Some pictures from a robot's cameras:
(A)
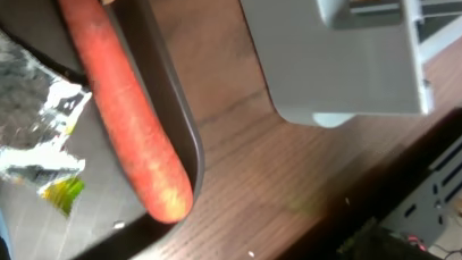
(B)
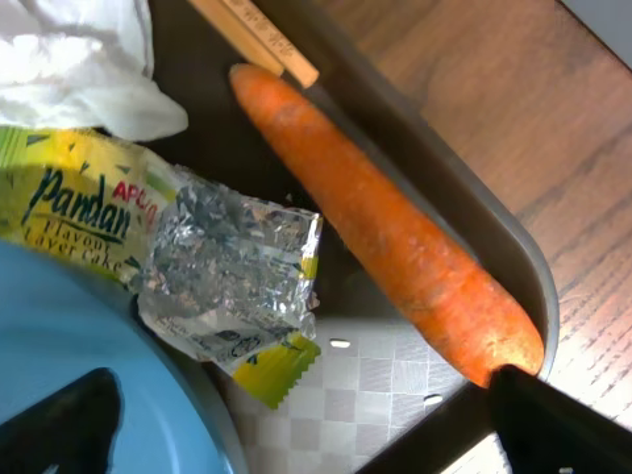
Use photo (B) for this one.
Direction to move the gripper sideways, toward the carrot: right.
